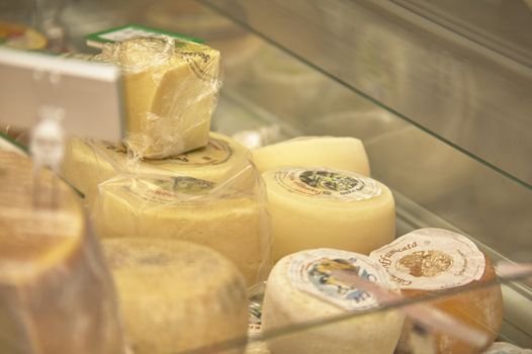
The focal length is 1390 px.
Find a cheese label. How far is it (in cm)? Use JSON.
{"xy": [189, 158], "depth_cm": 137.2}
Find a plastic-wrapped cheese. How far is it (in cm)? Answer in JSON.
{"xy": [117, 161], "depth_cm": 132.3}
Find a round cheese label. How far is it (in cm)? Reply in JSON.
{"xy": [431, 260], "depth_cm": 129.3}
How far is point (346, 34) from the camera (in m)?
1.55
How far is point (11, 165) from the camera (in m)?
1.07
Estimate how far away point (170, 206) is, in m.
1.24
